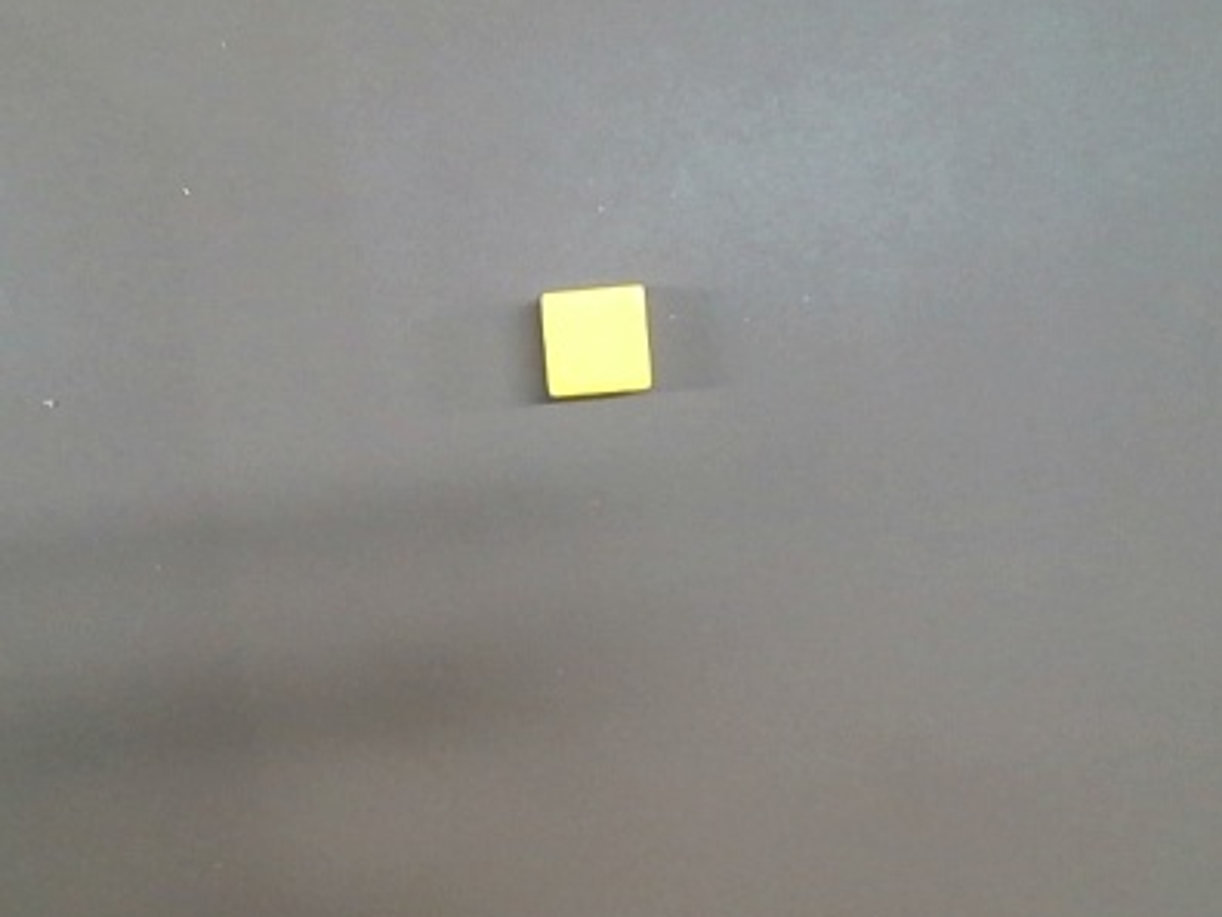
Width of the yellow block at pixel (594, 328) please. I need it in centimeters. I'd estimate 5.1 centimeters.
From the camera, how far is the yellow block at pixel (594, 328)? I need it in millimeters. Roughly 582 millimeters.
